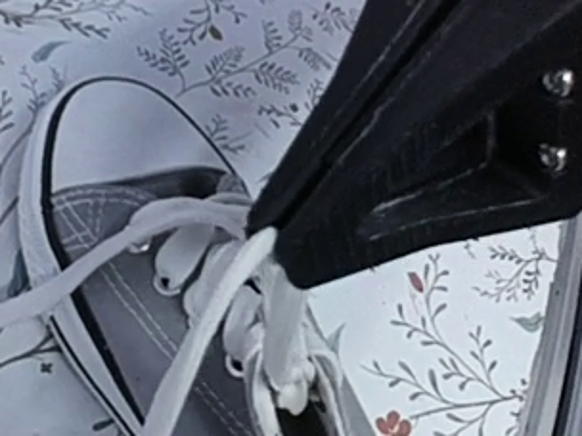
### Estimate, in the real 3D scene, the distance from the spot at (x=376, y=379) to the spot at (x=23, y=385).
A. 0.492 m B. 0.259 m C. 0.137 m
C

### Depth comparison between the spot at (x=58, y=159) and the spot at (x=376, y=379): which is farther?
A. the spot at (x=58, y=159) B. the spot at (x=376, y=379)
B

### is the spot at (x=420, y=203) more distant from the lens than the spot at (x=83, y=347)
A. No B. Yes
A

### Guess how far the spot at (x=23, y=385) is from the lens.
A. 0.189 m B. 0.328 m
A

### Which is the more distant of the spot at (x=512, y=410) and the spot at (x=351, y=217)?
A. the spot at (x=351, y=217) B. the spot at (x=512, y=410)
B

